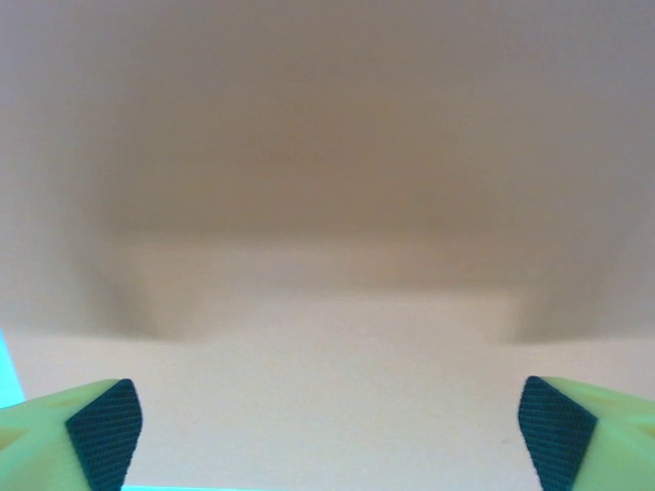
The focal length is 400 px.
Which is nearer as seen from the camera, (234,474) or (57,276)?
(57,276)

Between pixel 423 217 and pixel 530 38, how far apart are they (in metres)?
0.040

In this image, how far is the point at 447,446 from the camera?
0.406ft

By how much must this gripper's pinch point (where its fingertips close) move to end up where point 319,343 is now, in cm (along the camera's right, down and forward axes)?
(-0.2, -1.0, 1.4)

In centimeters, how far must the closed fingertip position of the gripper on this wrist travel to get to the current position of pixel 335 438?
3.9

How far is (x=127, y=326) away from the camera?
0.347 feet

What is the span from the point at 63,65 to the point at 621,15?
10.5cm

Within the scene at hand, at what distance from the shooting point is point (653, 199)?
3.45 inches

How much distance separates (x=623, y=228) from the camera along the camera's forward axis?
91 millimetres

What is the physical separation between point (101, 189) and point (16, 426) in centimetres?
4.8

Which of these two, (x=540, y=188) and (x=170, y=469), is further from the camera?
(x=170, y=469)

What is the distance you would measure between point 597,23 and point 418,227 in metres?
0.050

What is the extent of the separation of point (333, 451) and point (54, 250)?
0.320ft

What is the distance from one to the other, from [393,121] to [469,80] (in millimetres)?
16

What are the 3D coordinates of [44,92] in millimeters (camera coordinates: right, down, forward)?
(-56, -31, 80)

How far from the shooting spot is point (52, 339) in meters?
0.108

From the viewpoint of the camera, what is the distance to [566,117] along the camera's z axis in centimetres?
8.0

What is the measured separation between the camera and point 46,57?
0.254ft

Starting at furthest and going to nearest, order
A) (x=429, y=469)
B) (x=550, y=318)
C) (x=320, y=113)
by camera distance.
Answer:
(x=429, y=469), (x=550, y=318), (x=320, y=113)

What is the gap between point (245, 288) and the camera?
3.93 inches

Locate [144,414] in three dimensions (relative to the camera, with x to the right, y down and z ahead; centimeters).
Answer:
(-5.3, 5.0, 12.0)

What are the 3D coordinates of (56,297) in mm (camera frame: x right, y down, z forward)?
(-68, 13, 102)

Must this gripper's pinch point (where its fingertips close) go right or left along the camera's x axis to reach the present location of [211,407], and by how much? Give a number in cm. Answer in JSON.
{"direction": "left", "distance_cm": 3.4}

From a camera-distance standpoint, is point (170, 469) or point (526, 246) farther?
point (170, 469)

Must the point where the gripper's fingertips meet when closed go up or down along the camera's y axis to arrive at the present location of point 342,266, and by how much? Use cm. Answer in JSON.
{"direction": "up", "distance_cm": 3.0}

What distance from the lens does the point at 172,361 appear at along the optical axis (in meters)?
0.111

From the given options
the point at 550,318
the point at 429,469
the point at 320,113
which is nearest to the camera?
the point at 320,113
